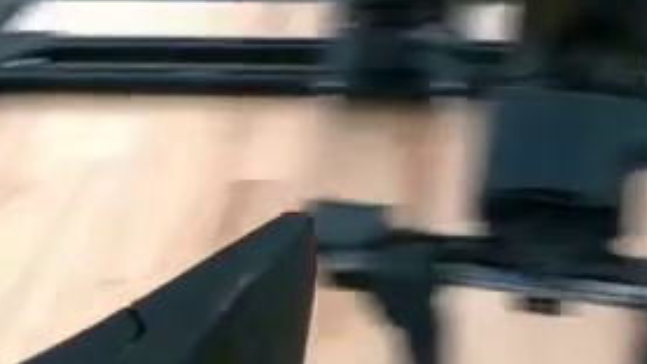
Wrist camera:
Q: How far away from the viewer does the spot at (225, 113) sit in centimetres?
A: around 68.6cm
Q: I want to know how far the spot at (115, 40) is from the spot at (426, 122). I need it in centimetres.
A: around 32.4cm
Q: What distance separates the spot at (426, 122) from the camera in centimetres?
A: around 65.3cm
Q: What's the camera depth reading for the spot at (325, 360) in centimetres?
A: around 47.3cm
